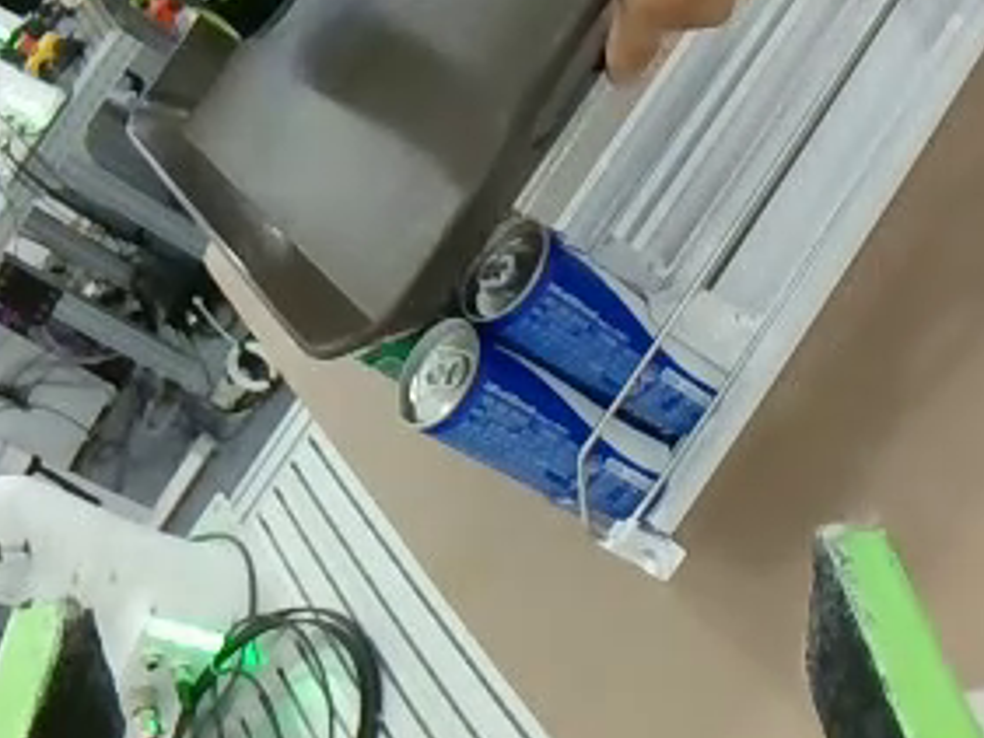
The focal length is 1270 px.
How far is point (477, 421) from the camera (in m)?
0.538
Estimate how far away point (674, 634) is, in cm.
56.7
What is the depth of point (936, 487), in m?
0.506
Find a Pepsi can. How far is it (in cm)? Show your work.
Location: (537, 295)
Edge pixels: (559, 375), (626, 289)
Apparent size = √((626 - 559)² + (375 - 289)²) = 109 px
Real size ≈ 4.8 cm
Distance from the camera = focal length · real size / apparent size = 1270 · 4.8 / 109 = 55.9 cm
